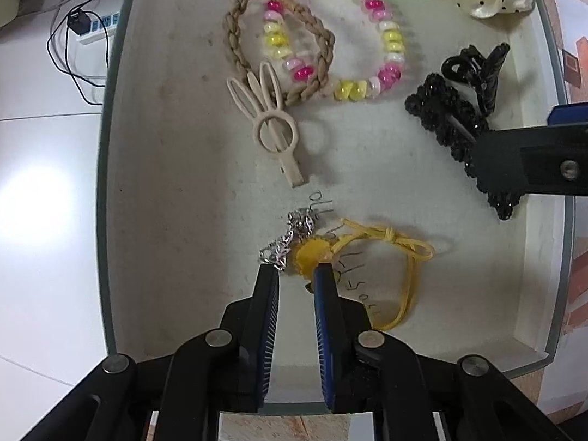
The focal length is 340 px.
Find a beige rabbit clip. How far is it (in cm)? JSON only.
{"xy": [255, 101], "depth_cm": 13.9}
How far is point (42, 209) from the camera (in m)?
0.687
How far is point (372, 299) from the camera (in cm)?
14.7
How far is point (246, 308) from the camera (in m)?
0.093
